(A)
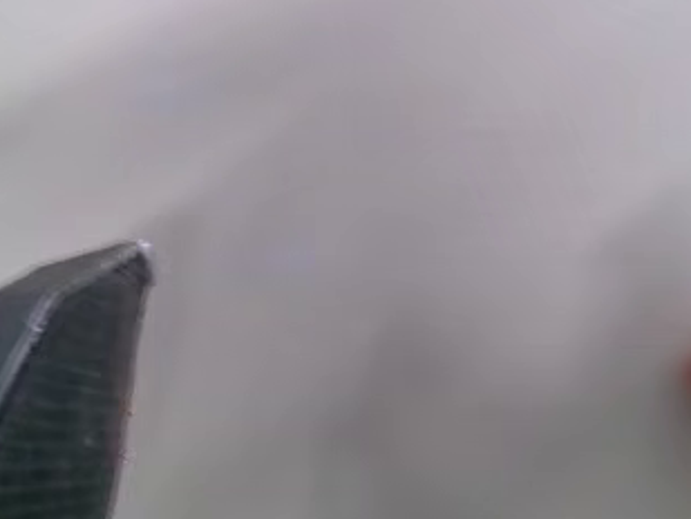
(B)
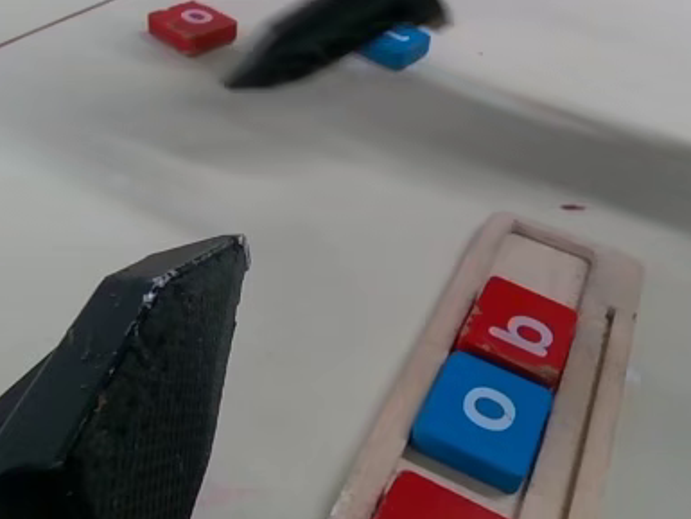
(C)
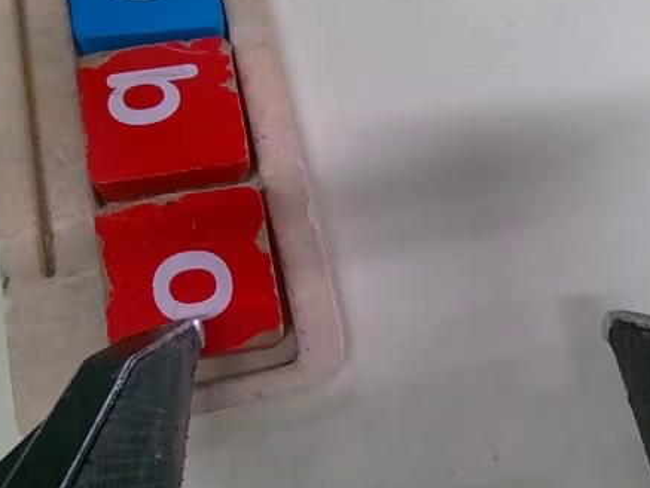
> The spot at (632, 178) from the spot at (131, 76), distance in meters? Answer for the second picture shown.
0.229m
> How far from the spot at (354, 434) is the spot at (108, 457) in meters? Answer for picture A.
0.048m
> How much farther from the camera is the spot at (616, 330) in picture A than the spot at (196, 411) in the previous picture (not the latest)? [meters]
0.055m
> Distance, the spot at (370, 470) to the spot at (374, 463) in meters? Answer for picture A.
0.001m
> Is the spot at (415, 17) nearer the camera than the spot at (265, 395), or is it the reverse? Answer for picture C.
The spot at (265, 395)
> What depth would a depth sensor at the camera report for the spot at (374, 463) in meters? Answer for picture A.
0.126m
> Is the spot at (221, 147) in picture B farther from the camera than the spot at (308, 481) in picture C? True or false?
True
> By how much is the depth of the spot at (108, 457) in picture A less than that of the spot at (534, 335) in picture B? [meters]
0.137m
